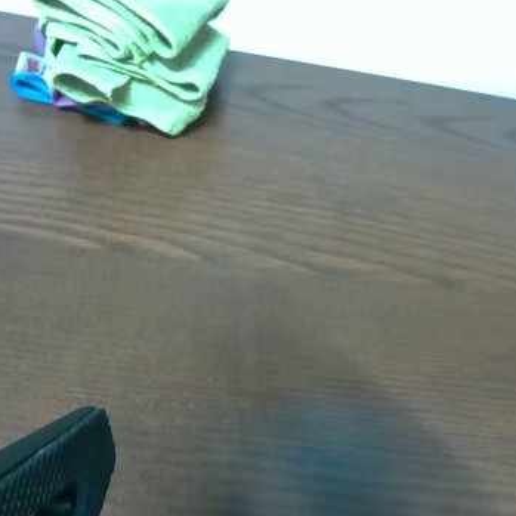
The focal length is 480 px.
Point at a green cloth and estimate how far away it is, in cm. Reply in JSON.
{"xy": [136, 49], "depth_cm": 36.3}
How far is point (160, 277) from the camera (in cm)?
29.6
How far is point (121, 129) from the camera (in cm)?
40.2
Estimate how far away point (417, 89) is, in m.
0.573
